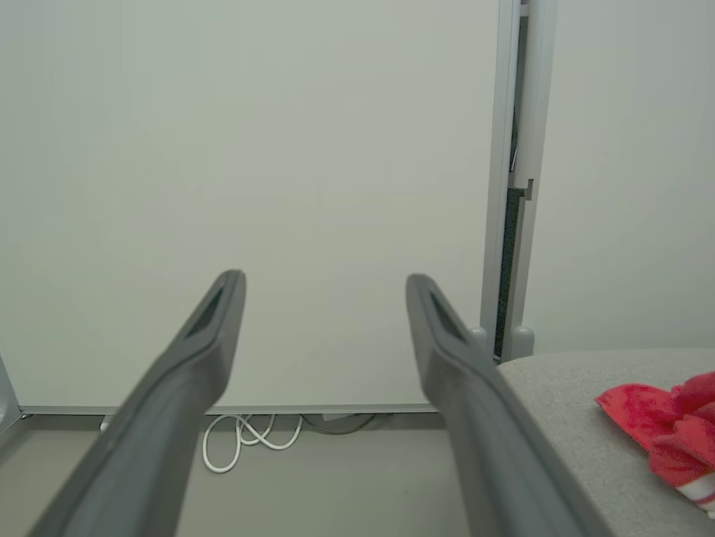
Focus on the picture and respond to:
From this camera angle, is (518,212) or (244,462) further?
(244,462)

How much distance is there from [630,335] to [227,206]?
29.10 inches

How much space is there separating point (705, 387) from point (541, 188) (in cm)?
43.4

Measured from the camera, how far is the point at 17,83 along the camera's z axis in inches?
23.23

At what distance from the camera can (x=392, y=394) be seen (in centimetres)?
79.4

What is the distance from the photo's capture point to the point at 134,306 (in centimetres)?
72.4

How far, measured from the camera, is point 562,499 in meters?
0.059

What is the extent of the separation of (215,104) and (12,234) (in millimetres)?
446

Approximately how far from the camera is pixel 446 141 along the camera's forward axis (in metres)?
0.633

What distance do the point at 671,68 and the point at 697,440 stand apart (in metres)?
0.568

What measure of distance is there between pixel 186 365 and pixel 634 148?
746 millimetres

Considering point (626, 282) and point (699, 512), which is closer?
point (699, 512)

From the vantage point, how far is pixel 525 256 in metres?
0.698

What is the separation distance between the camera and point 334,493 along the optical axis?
2.316ft

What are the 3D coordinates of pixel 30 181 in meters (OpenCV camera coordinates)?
(-0.555, -0.147, 0.643)

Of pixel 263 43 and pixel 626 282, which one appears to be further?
pixel 626 282

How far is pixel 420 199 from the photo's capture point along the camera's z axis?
0.664 meters

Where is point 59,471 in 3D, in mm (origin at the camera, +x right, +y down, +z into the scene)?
(-578, 395, 741)

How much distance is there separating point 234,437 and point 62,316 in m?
0.411

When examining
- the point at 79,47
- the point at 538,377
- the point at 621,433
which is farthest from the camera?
the point at 79,47

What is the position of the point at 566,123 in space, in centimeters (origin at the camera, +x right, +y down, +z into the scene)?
(30.9, -21.7, 62.3)

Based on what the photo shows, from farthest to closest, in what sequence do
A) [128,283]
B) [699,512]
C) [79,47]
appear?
[128,283], [79,47], [699,512]

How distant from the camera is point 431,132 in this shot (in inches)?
24.71
